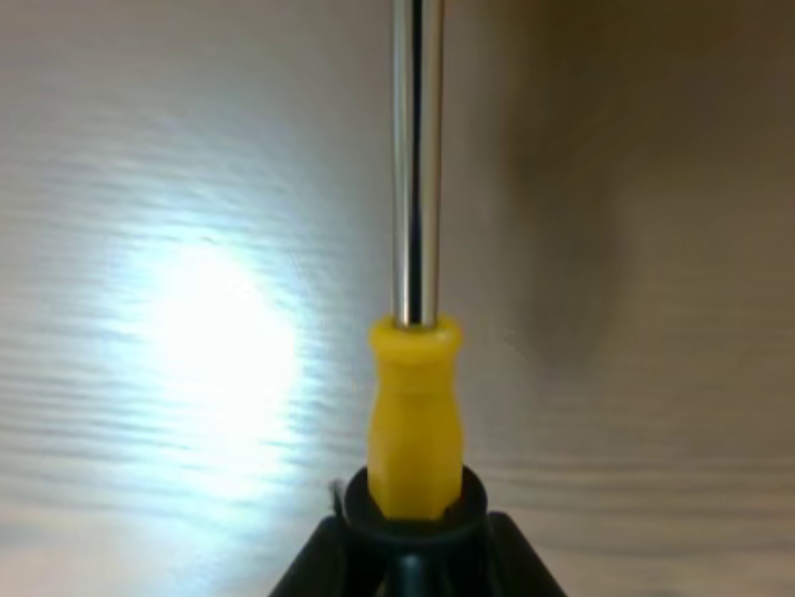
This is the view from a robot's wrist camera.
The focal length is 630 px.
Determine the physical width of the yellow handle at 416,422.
Around 1.1 centimeters, I'd say.
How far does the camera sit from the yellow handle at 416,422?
That's 7.6 centimeters.
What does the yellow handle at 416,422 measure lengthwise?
It's 2.4 centimeters long.
